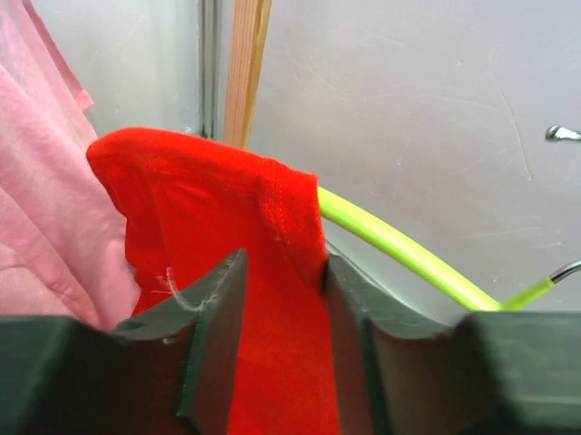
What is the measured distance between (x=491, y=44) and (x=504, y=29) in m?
0.02

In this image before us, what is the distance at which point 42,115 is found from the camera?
259 millimetres

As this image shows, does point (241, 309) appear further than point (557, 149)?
No

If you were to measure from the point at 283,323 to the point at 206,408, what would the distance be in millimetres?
112

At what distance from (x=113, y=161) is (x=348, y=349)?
6.65 inches

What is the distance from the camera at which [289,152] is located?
719mm

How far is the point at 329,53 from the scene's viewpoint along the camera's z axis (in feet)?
1.78

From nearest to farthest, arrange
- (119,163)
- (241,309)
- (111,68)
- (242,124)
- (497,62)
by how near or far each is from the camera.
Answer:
(241,309) < (119,163) < (497,62) < (242,124) < (111,68)

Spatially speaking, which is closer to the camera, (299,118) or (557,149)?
(557,149)

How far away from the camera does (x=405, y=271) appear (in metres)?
0.66

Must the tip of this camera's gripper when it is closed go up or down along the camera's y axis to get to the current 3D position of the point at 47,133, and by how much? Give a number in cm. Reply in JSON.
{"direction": "up", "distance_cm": 8.1}

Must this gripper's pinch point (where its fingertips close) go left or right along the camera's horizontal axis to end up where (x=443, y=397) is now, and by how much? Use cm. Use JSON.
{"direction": "right", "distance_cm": 2.2}

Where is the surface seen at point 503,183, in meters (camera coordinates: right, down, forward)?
(0.280, -0.047, 0.464)

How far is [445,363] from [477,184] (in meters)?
0.51

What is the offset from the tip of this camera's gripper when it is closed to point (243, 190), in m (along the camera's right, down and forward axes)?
(-0.018, -0.029, 0.001)

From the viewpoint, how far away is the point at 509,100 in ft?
1.35

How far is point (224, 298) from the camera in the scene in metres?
0.10

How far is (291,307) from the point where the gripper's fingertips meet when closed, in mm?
42

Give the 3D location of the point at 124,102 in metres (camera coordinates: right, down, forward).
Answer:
(-0.308, -0.216, 0.657)

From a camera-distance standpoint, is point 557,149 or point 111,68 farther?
point 111,68

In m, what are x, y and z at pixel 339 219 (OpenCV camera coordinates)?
(0.019, 0.000, 0.135)

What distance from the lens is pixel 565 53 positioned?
360 mm

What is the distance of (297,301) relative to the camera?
174 millimetres

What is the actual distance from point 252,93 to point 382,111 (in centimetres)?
20.3

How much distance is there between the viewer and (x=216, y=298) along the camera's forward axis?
93 millimetres

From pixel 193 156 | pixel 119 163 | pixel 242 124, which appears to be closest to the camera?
pixel 193 156

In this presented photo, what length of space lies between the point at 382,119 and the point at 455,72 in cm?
12.3
